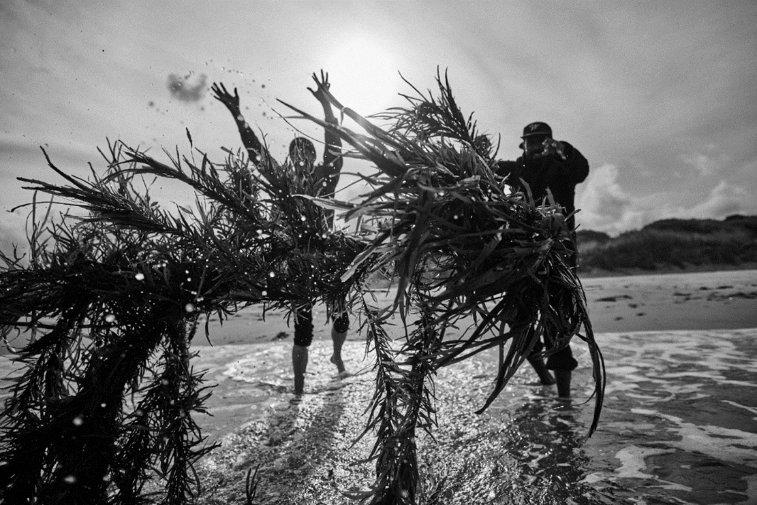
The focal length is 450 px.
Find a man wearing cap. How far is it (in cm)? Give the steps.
Location: (563, 184)
Edges: (544, 123), (560, 395)
Size in pixels = sqrt((560 - 544)^2 + (395 - 123)^2) = 272 px
Real size ≈ 176.3 cm
Distance from the camera = focal length * real size / size in pixels = 450 * 176.3 / 272 = 291.7 cm
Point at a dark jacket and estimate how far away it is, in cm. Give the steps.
Location: (549, 176)
Edges: (497, 170), (583, 181)
Size in pixels = sqrt((583 - 497)^2 + (181 - 170)^2) = 87 px
Real size ≈ 56.2 cm
Distance from the camera = focal length * real size / size in pixels = 450 * 56.2 / 87 = 290.7 cm
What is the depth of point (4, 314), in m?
1.481
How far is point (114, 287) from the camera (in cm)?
152.8
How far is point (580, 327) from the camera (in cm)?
122.8
